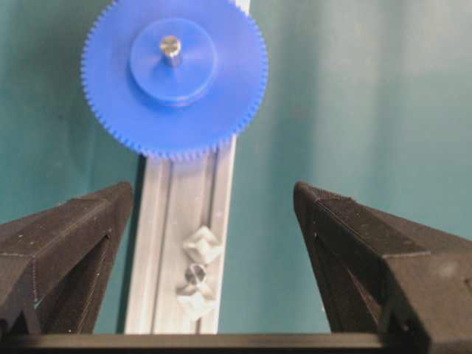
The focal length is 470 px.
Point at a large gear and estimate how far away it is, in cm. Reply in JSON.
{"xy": [178, 112], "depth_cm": 31.3}
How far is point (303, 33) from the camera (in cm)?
38.1
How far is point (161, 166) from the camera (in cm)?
33.2
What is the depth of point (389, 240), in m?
0.102
